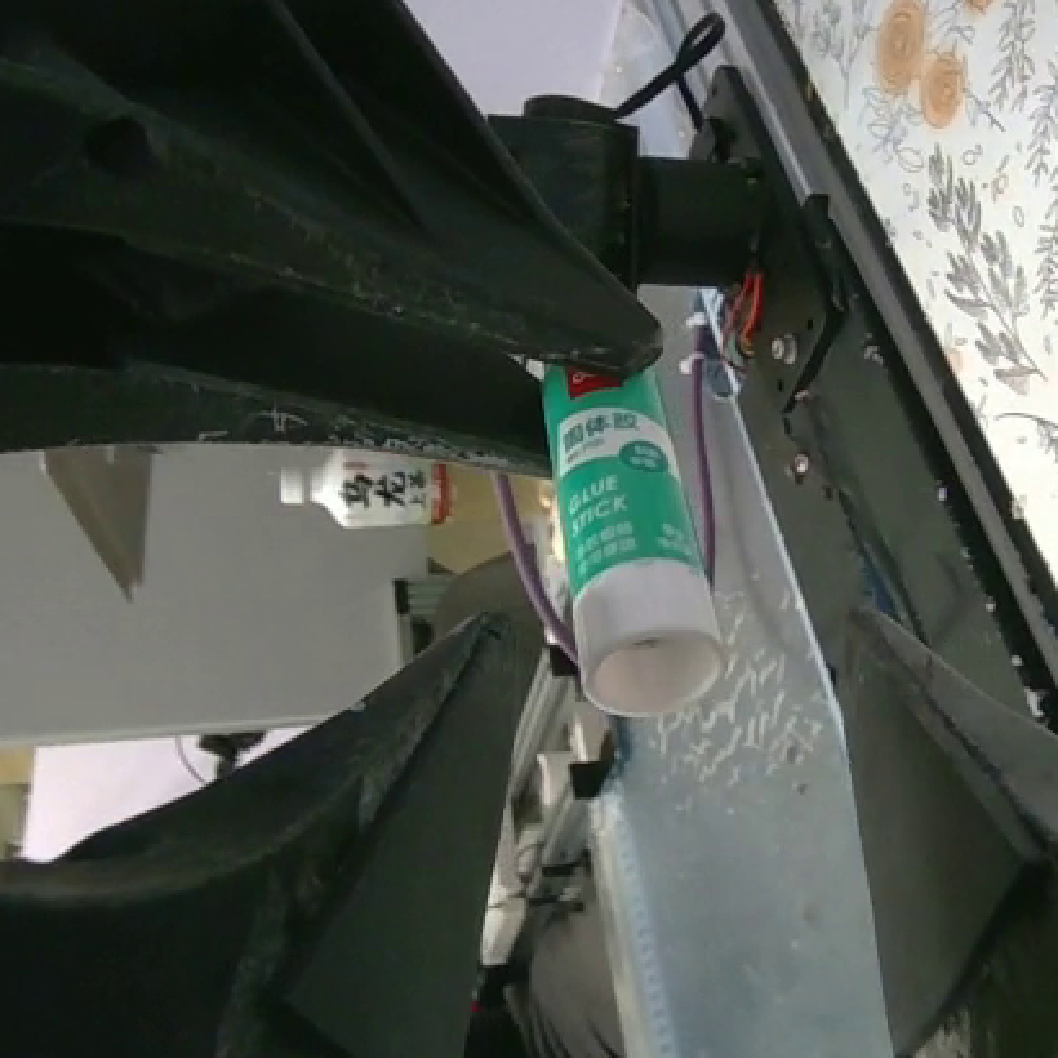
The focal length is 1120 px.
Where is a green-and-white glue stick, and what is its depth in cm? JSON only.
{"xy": [646, 623], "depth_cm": 14.2}
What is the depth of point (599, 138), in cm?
49.5
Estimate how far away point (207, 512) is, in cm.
248.3
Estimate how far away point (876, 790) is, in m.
0.12
